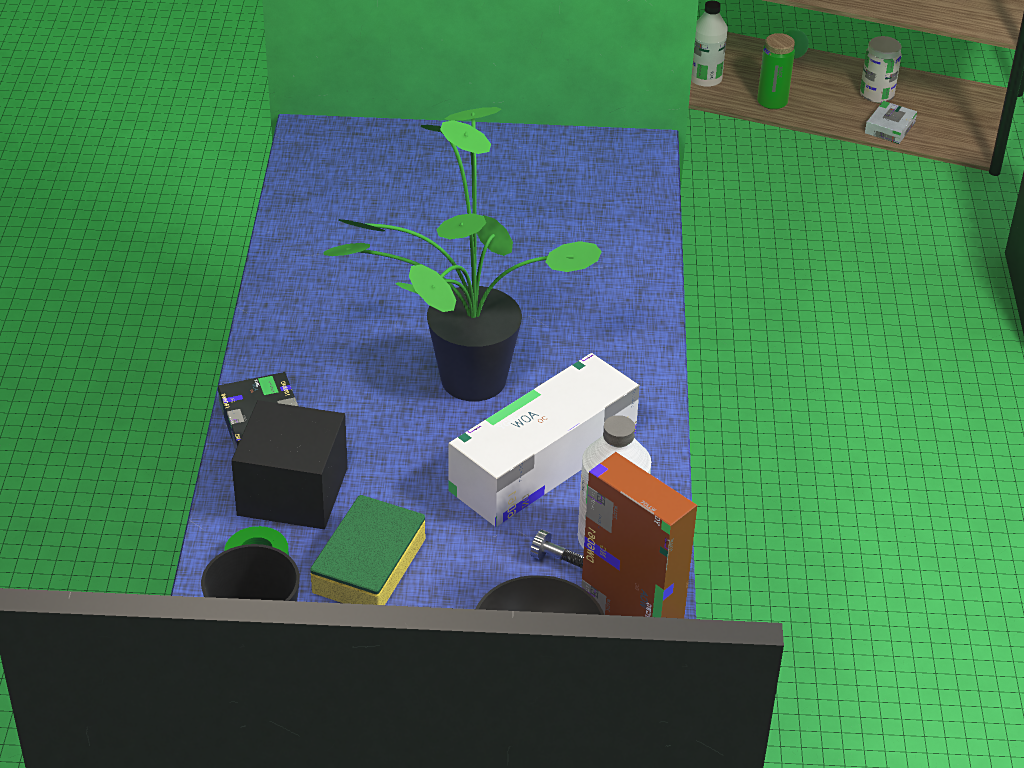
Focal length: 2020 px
What is the distance between the camera and the sponge at pixel (368, 553), in metres? Use a full sentence.

The distance between the lens and the sponge at pixel (368, 553) is 1.96 m.

How far would I have to move to get from the bolt at pixel (553, 549) to the box at pixel (538, 439) in a straight line, in metres? Use a full sentence.

The box at pixel (538, 439) lies at a distance from the bolt at pixel (553, 549) of about 0.12 m.

I want the one farther from the camera, the box at pixel (538, 439) or the spot at (766, 244). Use a full sentence.

When the box at pixel (538, 439) and the spot at (766, 244) are compared by camera distance, the farther is the spot at (766, 244).

distance from camera to the bolt at pixel (553, 549), in metres? Use a full sentence.

The distance between the lens and the bolt at pixel (553, 549) is 1.99 m.

How much more depth does the spot at (163, 583) have than the spot at (605, 504), in metres? Use a full sentence.

Measured from the camera, the spot at (163, 583) sits behind the spot at (605, 504) by 1.12 m.

How far is the spot at (193, 467) from me, looking through this camera, in metres? Use a full sentence.

From the lens, the spot at (193, 467) is about 3.15 m away.

